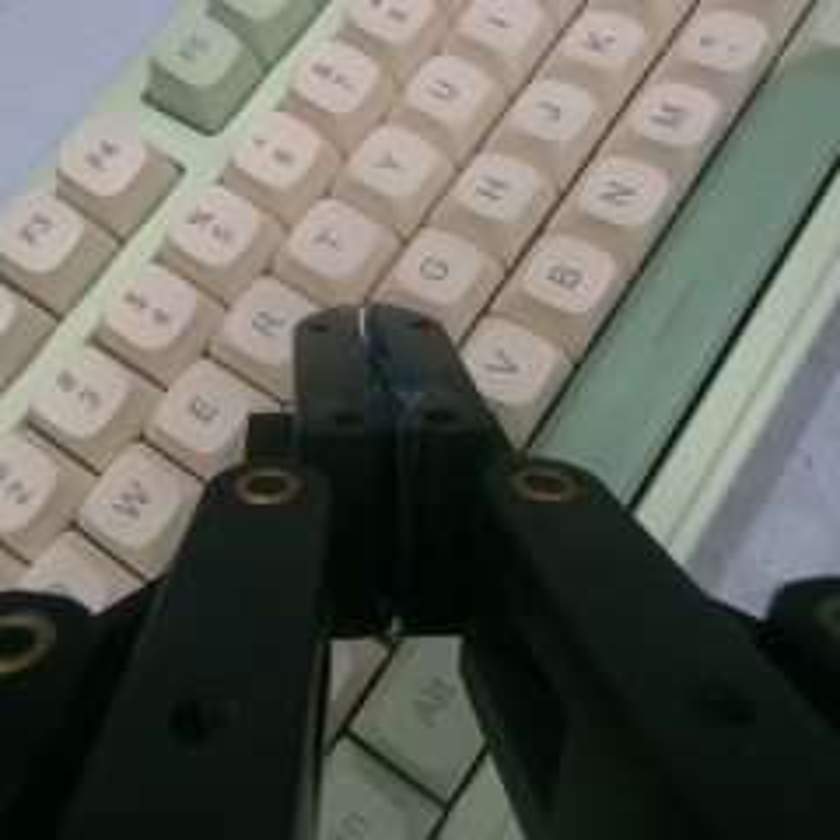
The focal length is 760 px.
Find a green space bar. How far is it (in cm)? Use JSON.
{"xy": [614, 421], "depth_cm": 11.8}
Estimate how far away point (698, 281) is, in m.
0.123
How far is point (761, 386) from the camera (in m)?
0.124
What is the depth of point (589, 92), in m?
0.141
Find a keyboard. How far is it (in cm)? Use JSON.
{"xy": [593, 176], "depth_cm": 13.3}
